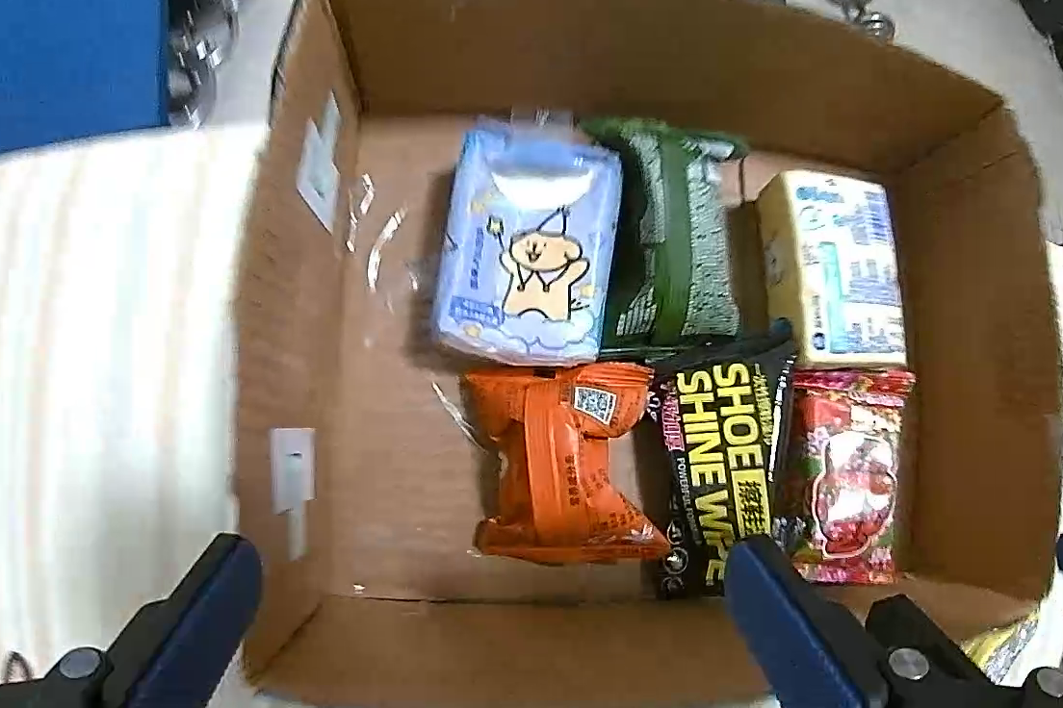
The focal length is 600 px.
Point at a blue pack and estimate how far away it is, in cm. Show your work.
Position in the image: (536, 203)
Edge pixels: (445, 234), (610, 261)
Size in the image = √((610 − 445)² + (261 − 234)²) = 167 px
Actual size ≈ 6.6 cm
Distance from the camera = focal length × actual size ÷ size in the image = 600 × 6.6 ÷ 167 = 23.7 cm
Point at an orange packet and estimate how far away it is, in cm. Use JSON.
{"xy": [553, 425], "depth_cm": 21.4}
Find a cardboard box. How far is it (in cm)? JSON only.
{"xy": [381, 612], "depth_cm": 22.8}
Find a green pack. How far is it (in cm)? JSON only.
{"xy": [670, 282], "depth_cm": 22.9}
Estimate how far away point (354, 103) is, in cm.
24.4
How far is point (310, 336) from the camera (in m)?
0.216
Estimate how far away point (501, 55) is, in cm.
22.7
